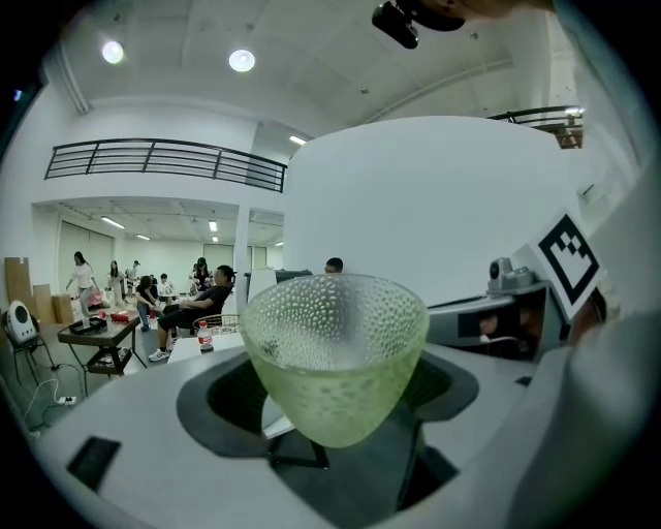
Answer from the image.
foreground pick, the surface at 310,258 vs the surface at 334,123	The surface at 310,258
closer: the surface at 426,221 or the surface at 308,172	The surface at 426,221
distance camera to the surface at 223,146	8.2 feet
the surface at 308,172 → the surface at 426,221 length	7.5 feet
